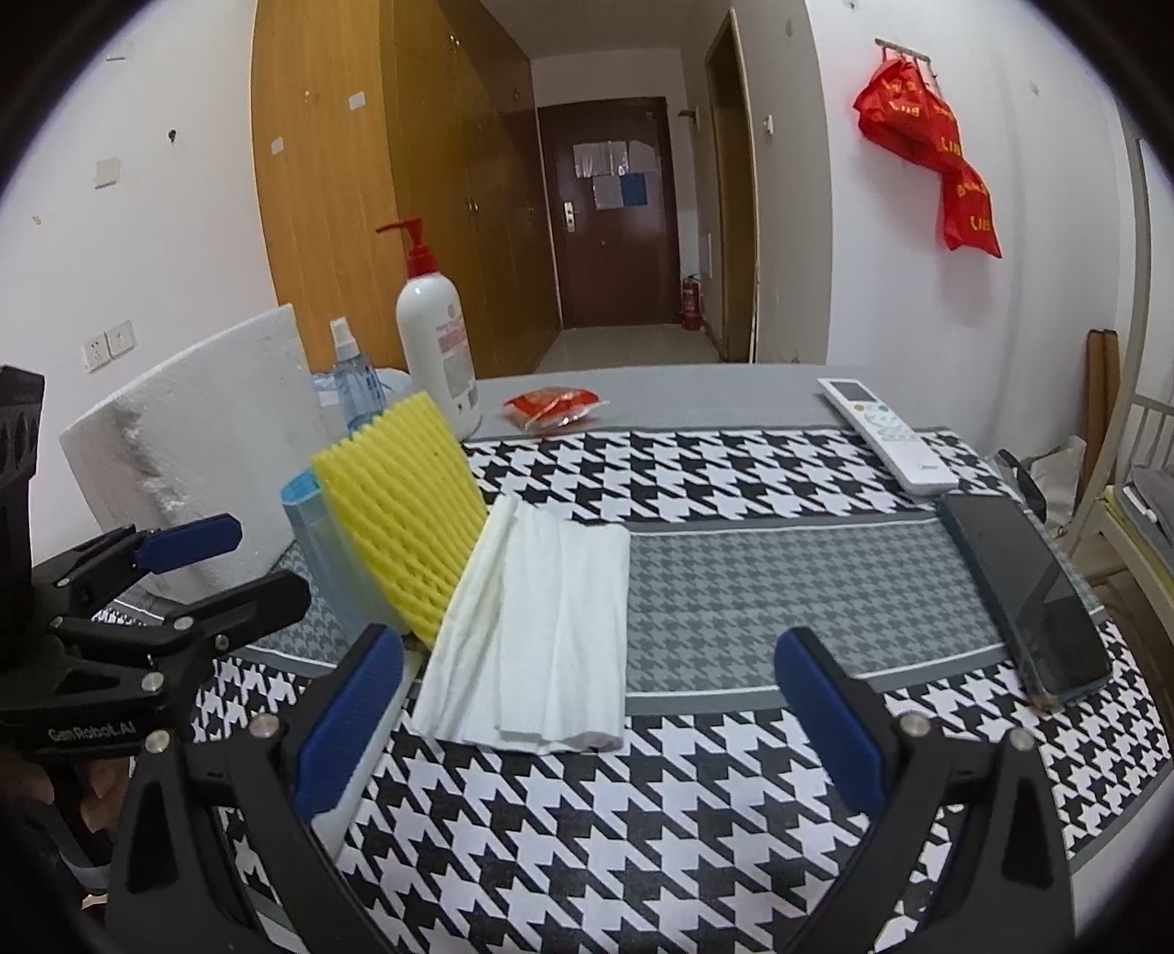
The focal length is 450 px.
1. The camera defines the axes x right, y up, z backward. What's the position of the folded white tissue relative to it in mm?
(-19, -53, -187)
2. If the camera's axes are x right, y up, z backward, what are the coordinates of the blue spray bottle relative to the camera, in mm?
(-224, 113, -382)
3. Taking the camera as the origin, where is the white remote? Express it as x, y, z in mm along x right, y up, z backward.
(228, 51, -288)
